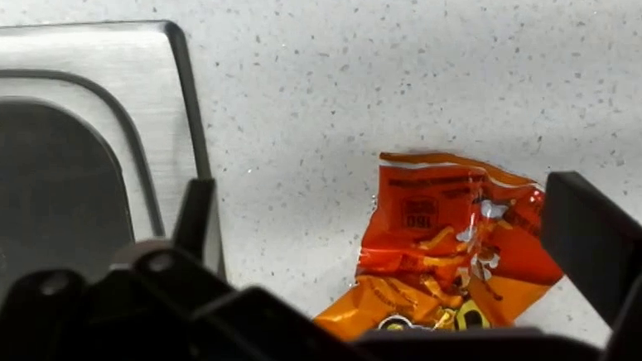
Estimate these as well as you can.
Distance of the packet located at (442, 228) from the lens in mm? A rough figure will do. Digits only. 302
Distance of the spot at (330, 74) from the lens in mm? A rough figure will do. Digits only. 298
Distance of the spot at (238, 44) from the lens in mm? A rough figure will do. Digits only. 293
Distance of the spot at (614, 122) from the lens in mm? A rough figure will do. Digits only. 307
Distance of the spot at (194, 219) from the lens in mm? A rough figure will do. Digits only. 135
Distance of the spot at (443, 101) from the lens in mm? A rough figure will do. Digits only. 304
